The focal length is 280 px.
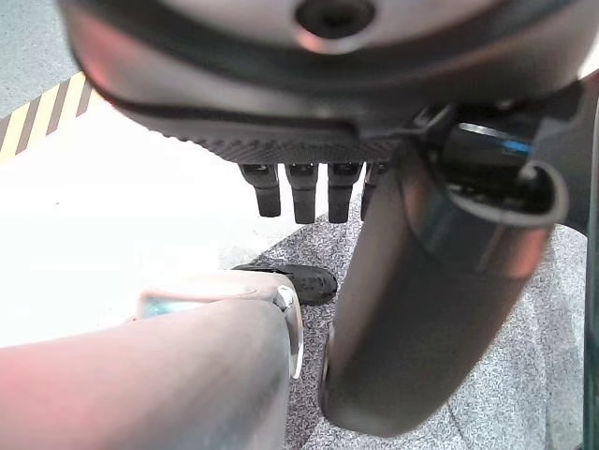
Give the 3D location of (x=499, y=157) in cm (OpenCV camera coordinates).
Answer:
(4.3, -1.9, 6.6)

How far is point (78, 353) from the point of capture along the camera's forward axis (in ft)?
0.280

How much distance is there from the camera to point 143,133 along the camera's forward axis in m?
0.552

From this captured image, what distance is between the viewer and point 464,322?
67mm

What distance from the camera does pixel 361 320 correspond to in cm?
7.6

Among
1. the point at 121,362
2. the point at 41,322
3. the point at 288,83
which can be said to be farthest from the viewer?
the point at 41,322

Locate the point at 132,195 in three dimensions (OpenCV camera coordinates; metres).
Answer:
(-0.337, -0.078, 0.532)

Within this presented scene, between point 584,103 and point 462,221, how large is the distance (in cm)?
30.0

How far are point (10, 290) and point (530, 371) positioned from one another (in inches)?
37.46

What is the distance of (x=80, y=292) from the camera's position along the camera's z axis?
493mm

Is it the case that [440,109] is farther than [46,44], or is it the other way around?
[46,44]

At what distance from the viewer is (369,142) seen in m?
0.066

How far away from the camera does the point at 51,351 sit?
8.4cm

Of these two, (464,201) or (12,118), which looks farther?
(12,118)

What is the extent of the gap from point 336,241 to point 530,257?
1.594 feet

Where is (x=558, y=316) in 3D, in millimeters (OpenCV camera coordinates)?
(493, 158, 571)

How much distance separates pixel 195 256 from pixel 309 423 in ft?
1.178

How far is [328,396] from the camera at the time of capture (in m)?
0.101

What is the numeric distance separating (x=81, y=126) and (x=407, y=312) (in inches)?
27.82

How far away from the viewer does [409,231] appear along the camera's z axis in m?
0.060

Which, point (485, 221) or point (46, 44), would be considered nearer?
point (485, 221)

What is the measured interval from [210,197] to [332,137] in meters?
0.523

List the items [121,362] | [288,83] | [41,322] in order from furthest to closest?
[41,322] > [121,362] > [288,83]
